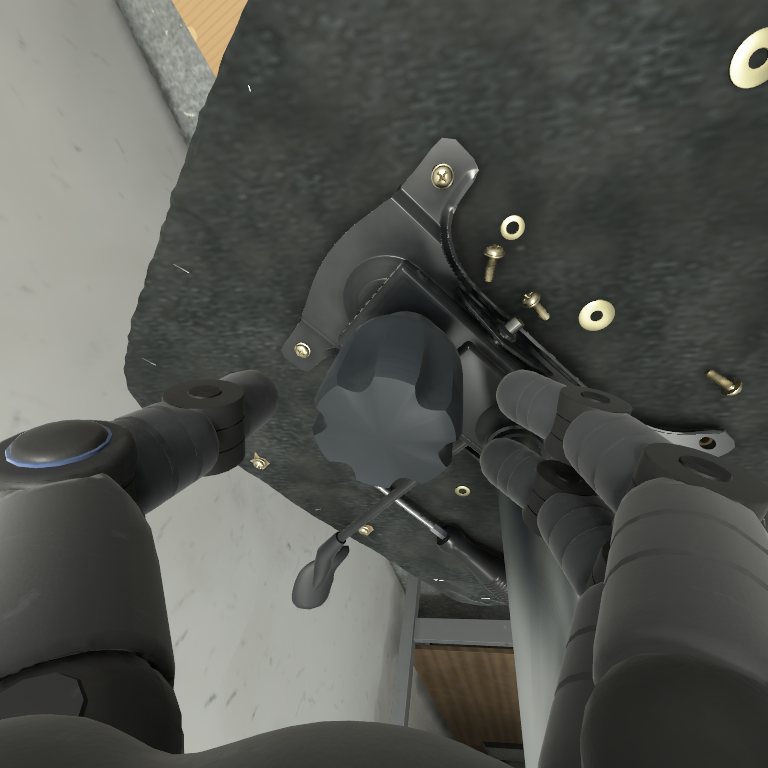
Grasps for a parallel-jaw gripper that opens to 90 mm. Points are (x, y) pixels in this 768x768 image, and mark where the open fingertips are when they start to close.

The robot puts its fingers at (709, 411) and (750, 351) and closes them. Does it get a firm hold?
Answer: Yes

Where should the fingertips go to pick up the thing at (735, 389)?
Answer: [[691, 361], [747, 391]]

